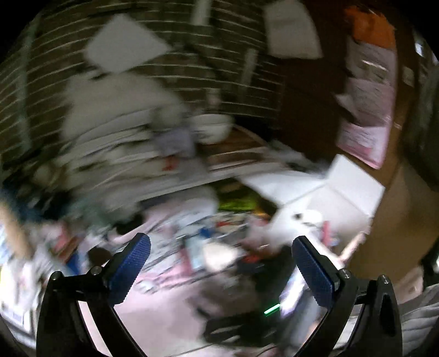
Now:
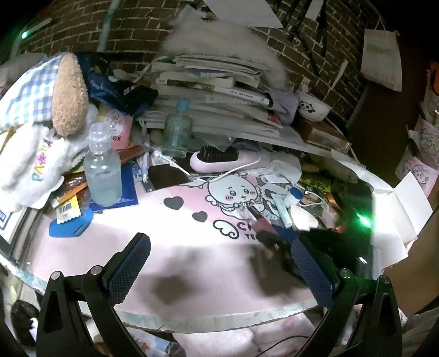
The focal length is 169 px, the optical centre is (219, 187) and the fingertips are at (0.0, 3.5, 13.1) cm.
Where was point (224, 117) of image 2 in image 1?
[124, 188]
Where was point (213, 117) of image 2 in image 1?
[116, 192]
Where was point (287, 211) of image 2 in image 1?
[200, 253]
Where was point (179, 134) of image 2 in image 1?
[97, 217]
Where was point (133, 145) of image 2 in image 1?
[70, 239]
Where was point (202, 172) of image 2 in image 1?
[123, 243]
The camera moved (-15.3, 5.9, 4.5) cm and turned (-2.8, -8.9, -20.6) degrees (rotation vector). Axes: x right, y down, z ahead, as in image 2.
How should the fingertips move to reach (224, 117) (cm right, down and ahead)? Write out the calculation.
Same point in image 1: (124, 188)
Lens distortion: too large to triangulate
Depth ≈ 31.9 cm
Right of the camera ≈ 1.0 cm
Down from the camera ≈ -13.9 cm
From the fingertips = (right, down, depth) - fingertips = (1.0, -13.9, 31.9) - (0.0, 3.5, 13.1) = (1.0, -17.4, 18.8) cm
Would the fingertips close on that exact spot? no
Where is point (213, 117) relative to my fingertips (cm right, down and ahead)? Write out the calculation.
Same point in image 1: (116, 192)
Lens distortion: too large to triangulate
Depth ≈ 31.2 cm
Right of the camera ≈ -1.1 cm
Down from the camera ≈ -13.6 cm
From the fingertips = (right, down, depth) - fingertips = (-1.1, -13.6, 31.2) - (0.0, 3.5, 13.1) = (-1.1, -17.1, 18.1) cm
Would the fingertips close on that exact spot? no
